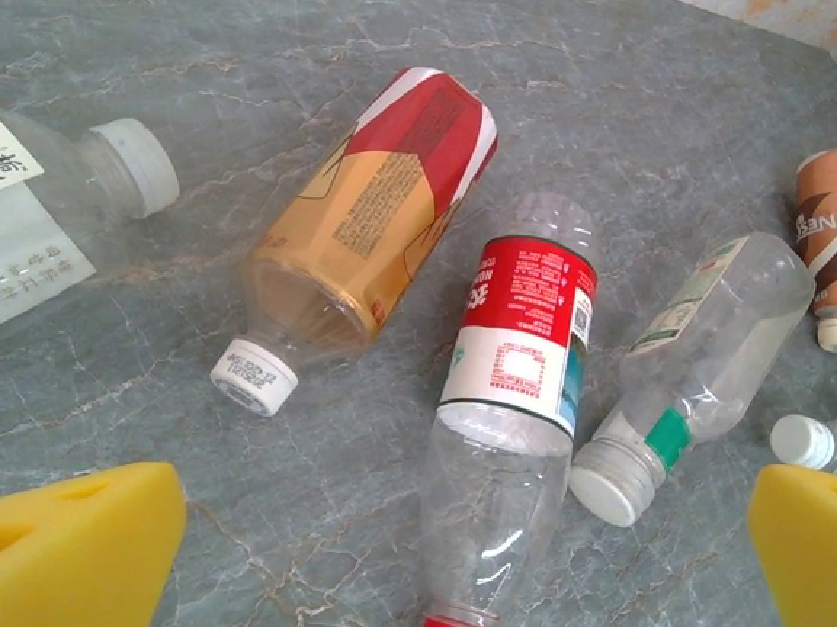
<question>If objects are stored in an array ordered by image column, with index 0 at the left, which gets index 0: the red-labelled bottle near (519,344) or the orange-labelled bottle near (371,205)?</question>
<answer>the orange-labelled bottle</answer>
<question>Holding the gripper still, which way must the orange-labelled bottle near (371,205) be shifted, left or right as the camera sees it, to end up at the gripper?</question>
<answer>right</answer>
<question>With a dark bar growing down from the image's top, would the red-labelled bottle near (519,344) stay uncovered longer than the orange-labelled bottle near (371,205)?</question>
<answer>yes</answer>
